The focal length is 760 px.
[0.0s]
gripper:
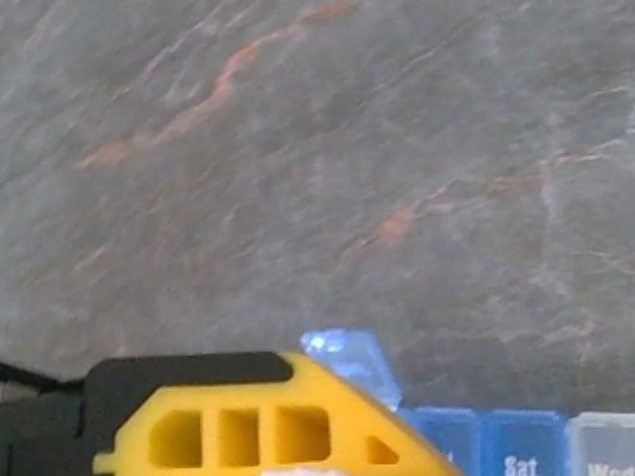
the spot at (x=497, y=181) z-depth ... 0.290 m.
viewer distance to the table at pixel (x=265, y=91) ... 0.349 m.
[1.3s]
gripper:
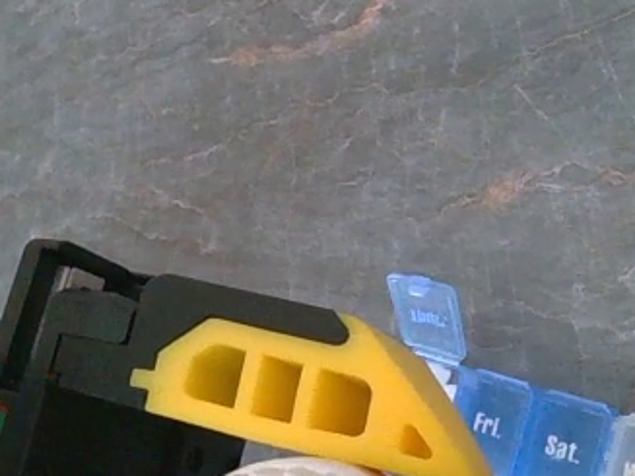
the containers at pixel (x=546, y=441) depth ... 0.265 m.
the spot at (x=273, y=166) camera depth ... 0.387 m.
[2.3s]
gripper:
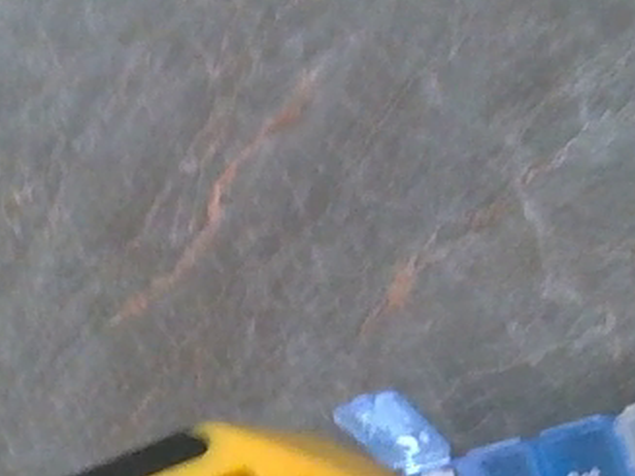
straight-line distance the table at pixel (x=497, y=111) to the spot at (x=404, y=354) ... 0.101 m.
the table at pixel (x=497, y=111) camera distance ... 0.293 m.
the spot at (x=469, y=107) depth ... 0.300 m.
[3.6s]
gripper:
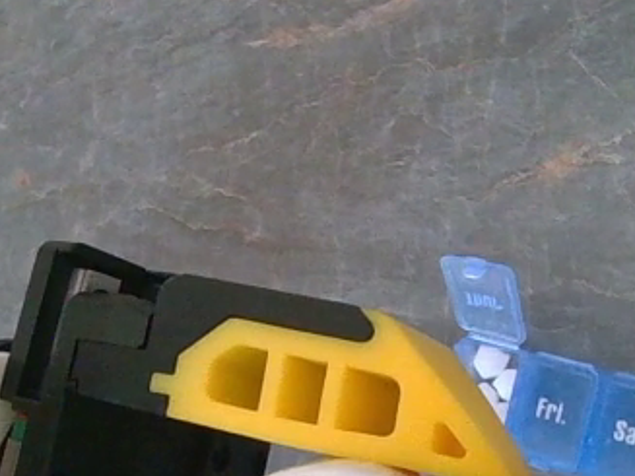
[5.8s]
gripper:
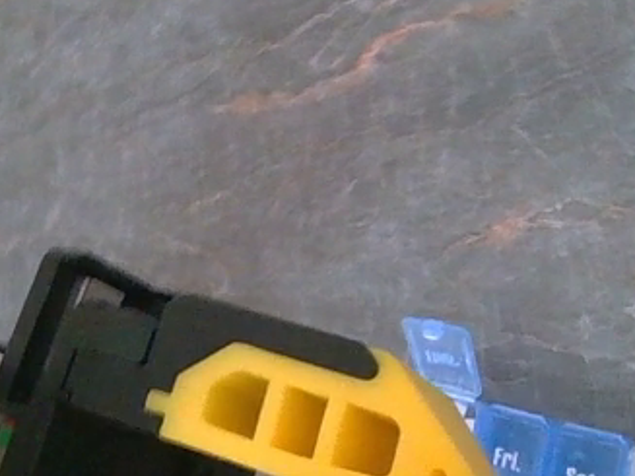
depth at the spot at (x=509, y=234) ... 0.324 m.
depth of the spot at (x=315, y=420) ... 0.129 m.
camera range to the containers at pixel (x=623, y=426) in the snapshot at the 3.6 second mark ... 0.251 m.
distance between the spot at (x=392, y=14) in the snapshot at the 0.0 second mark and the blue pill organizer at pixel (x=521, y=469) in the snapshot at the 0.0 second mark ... 0.187 m.
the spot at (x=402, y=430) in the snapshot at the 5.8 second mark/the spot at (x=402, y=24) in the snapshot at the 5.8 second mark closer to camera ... The spot at (x=402, y=430) in the snapshot at the 5.8 second mark.
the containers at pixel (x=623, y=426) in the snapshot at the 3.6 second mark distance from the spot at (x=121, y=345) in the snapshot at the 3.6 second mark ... 0.185 m.
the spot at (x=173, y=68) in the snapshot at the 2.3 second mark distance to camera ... 0.404 m.
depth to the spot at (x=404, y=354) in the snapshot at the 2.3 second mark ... 0.307 m.
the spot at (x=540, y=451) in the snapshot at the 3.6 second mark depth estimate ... 0.267 m.
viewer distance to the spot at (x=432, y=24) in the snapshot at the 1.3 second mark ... 0.351 m.
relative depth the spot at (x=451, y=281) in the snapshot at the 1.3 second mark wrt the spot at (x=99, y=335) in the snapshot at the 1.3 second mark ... 0.181 m.
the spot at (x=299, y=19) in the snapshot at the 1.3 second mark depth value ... 0.394 m.
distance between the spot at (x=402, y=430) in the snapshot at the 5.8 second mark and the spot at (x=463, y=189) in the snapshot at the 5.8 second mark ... 0.230 m.
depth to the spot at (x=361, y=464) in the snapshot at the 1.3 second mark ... 0.126 m.
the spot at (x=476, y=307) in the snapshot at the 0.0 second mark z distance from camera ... 0.287 m.
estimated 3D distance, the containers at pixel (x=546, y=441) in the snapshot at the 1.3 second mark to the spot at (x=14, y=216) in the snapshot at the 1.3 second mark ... 0.379 m.
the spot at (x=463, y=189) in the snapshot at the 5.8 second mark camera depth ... 0.339 m.
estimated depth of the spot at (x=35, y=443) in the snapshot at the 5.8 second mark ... 0.133 m.
